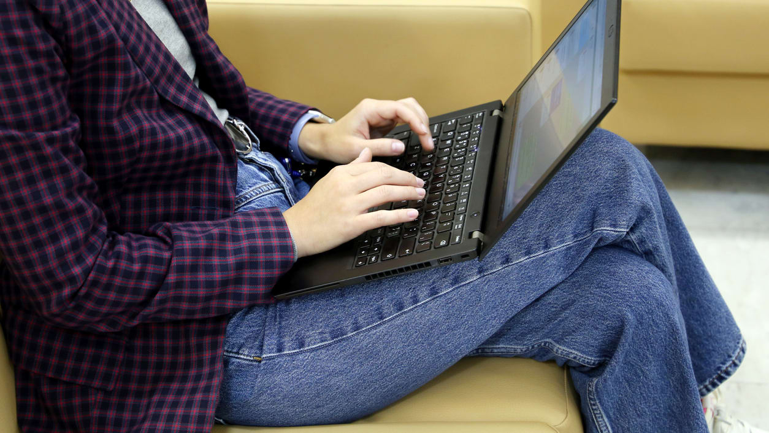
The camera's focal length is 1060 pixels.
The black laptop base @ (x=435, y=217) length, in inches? roughly 12.1 inches
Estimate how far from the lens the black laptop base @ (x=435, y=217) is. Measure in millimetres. roughly 1101 millimetres
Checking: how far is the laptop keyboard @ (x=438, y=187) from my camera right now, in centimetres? roughly 115.3 centimetres
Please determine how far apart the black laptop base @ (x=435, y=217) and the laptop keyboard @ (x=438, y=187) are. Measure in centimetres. roughly 6.2 centimetres
